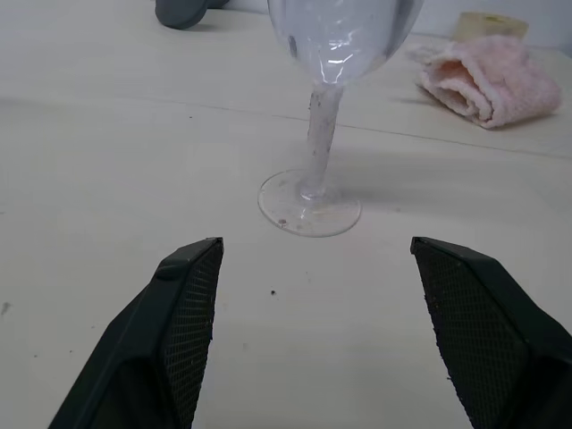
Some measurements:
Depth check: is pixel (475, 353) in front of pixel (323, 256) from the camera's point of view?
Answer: yes
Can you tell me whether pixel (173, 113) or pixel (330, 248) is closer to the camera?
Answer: pixel (330, 248)
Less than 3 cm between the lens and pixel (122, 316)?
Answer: no
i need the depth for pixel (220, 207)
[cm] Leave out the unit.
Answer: 23.5
